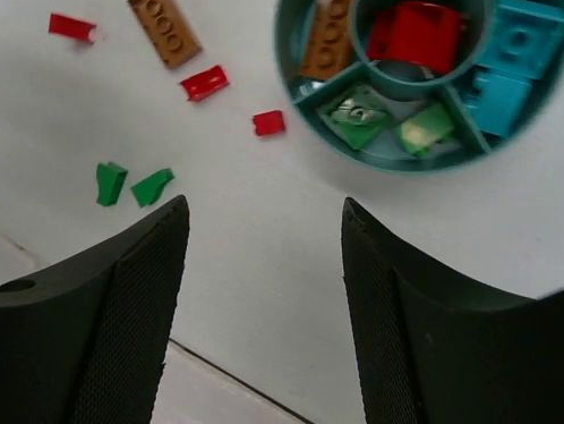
After applying np.flipud to the image, which would appear higher, the small red lego near 207,83 or the orange lego near 154,7? the small red lego
Would a small rightward step of the gripper, as seen by the wrist camera, shrink its side-to-side gap to the small red lego near 207,83? no
